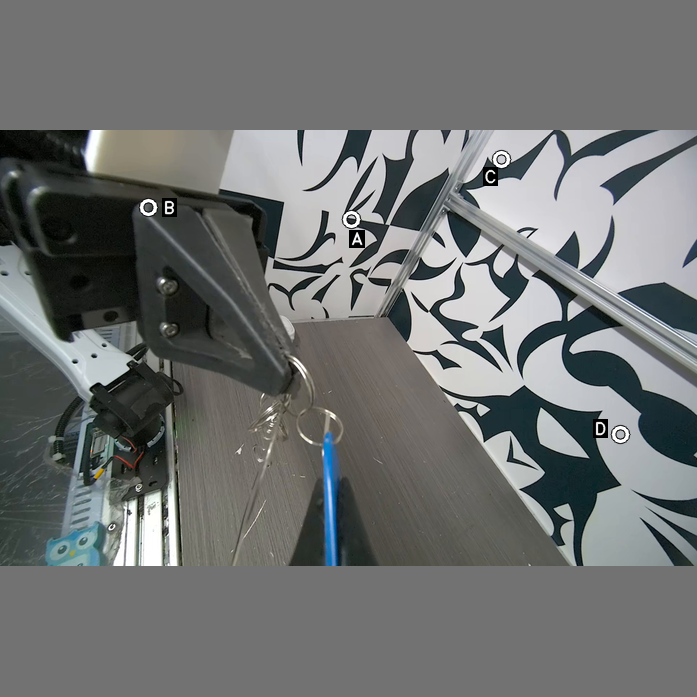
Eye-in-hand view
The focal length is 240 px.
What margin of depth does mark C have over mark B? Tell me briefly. Close to 51.6 cm.
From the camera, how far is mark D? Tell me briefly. Mark D sits about 47.9 cm away.
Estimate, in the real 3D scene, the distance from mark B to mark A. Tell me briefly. Just about 65.7 cm.
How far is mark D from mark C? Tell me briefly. roughly 62.6 cm
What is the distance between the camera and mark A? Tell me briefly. Mark A sits about 66.6 cm away.
